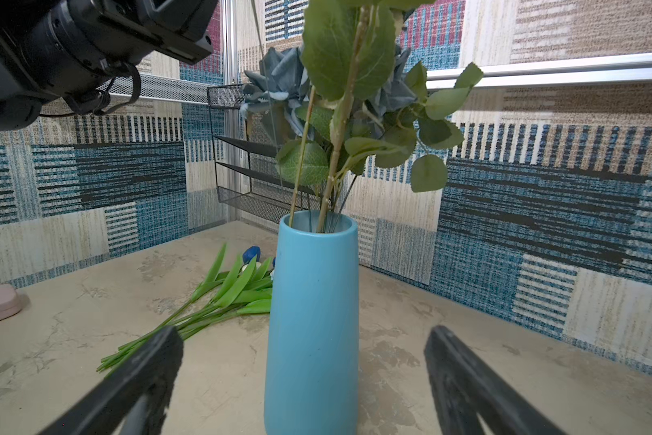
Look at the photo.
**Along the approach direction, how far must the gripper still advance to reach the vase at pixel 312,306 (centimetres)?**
10

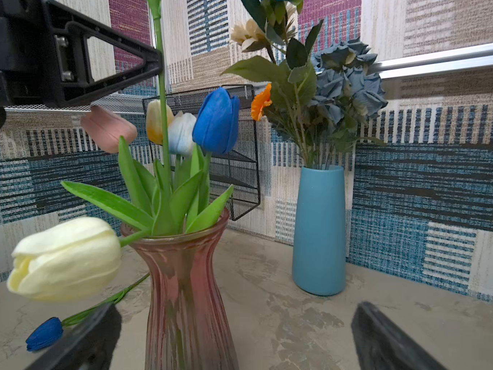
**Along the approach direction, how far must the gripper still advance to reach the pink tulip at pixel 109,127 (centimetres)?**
16

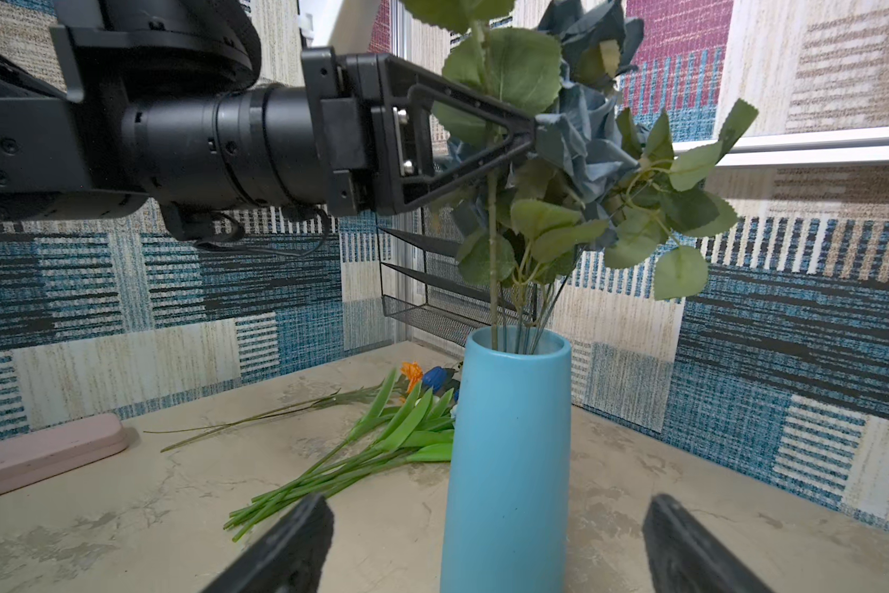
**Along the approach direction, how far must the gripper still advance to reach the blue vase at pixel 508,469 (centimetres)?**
10

